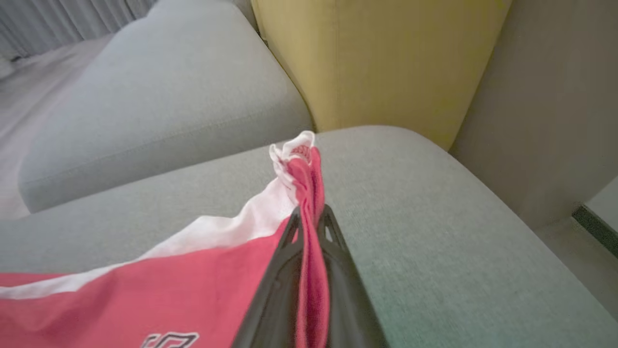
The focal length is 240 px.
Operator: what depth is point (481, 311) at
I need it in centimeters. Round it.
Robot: 16
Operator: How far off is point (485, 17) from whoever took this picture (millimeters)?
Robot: 325
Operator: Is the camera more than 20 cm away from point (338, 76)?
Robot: yes
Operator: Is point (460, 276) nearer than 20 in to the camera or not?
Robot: yes
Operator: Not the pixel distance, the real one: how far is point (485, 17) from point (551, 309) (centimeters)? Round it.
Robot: 38
